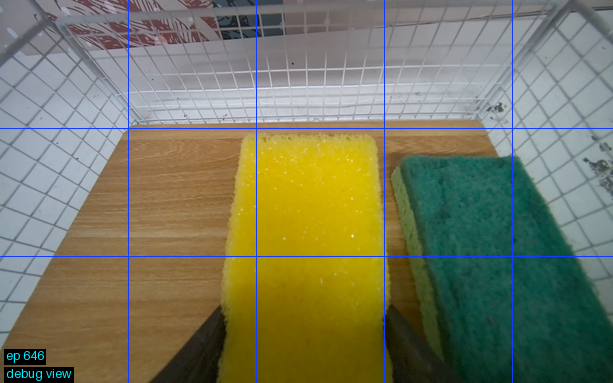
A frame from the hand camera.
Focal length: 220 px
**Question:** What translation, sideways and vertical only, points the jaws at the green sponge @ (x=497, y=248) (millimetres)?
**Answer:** 93 mm to the right; 17 mm up

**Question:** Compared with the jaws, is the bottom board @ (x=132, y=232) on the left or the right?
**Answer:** left

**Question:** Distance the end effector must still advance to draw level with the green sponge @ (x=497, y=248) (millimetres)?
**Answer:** 17 mm

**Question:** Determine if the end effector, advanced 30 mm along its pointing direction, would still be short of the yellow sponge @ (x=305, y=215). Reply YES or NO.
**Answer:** NO

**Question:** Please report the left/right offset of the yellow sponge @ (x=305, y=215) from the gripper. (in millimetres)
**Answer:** 1 mm to the right

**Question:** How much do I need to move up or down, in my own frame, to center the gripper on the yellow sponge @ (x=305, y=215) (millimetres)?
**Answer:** 33 mm up

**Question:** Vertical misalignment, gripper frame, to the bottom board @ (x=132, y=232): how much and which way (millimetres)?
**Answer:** 4 mm up

